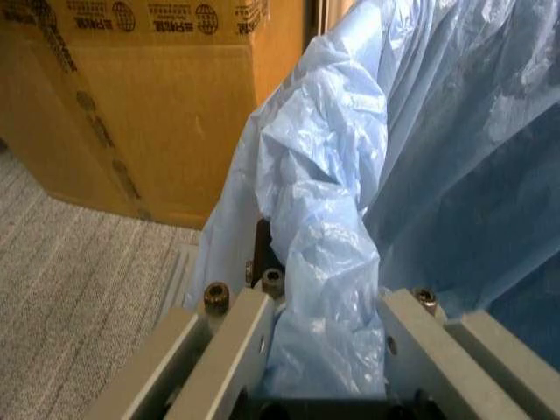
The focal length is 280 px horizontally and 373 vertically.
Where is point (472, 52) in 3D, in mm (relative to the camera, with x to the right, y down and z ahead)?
(114, -69, 163)

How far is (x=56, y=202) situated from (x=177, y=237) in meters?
0.299

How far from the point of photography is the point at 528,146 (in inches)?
7.00

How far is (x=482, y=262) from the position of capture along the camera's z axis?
0.223m

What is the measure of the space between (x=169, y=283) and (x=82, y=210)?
343 mm

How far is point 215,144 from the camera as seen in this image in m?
0.418

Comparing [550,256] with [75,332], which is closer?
[550,256]

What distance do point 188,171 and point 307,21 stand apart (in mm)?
377

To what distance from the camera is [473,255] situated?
0.226m

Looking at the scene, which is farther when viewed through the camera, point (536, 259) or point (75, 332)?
point (75, 332)

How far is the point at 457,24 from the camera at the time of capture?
152 mm

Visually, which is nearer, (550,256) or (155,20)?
(550,256)

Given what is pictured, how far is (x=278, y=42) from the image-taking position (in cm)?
42.0

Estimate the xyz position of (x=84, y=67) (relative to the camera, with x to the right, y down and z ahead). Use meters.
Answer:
(-0.257, -0.143, 0.374)

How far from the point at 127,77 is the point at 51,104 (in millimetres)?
161

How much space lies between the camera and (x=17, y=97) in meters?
0.444

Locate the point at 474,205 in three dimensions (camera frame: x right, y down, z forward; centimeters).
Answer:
(14.9, -0.3, 21.1)

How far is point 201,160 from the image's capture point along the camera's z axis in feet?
1.443

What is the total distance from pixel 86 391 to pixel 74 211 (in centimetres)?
31.1

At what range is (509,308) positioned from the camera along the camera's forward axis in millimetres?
215

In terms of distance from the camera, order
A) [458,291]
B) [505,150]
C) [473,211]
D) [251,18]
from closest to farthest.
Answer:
[505,150], [473,211], [458,291], [251,18]

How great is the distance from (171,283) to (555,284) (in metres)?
0.395

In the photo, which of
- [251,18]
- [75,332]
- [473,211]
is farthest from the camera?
[75,332]
